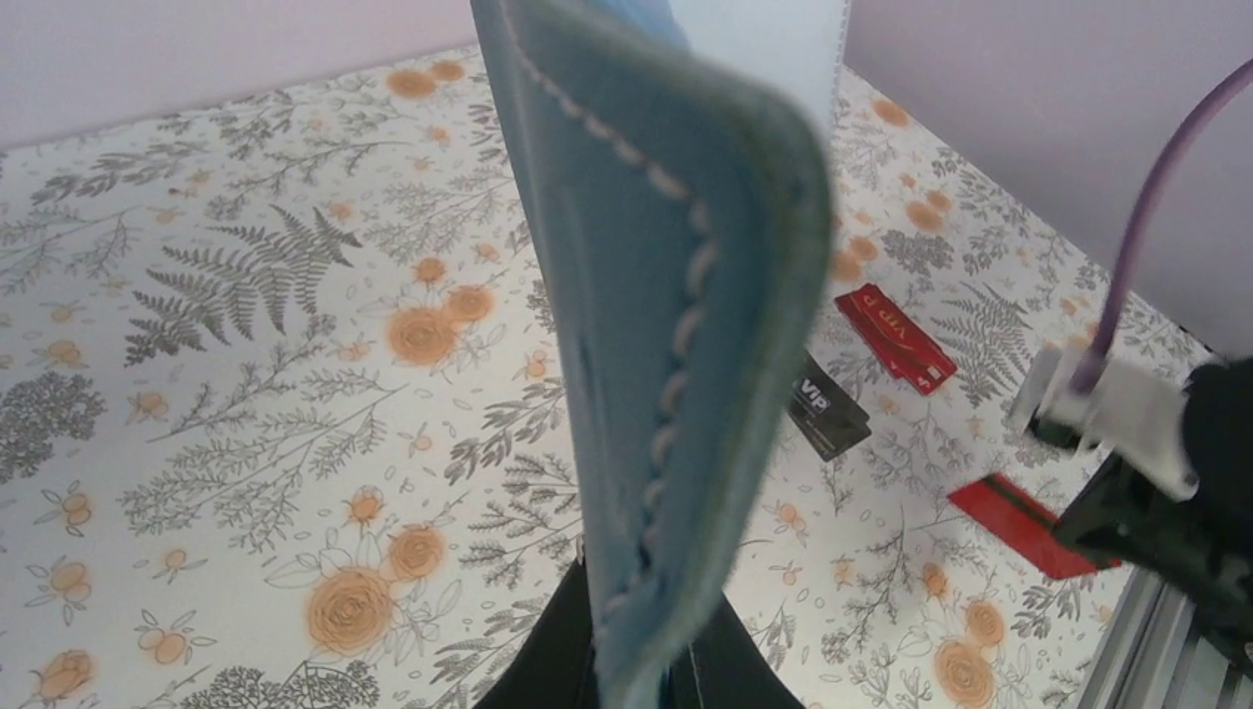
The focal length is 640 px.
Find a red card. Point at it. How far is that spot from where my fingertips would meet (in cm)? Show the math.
Where the fingertips would meet: at (641, 584), depth ≈ 9.5 cm
Red card: at (993, 501), depth ≈ 46.0 cm
Ahead = object depth - fingertip depth = 46.0 - 9.5 = 36.5 cm
Right of the fingertips ≈ 26.2 cm
Down from the fingertips ≈ 7.3 cm
Total distance = sqrt(ahead^2 + right^2 + down^2) = sqrt(36.5^2 + 26.2^2 + 7.3^2) = 45.5 cm
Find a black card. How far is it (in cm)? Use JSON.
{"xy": [828, 417], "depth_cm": 47.2}
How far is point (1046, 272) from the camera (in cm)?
64.7
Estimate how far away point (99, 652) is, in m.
0.29
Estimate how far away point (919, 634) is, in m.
0.40
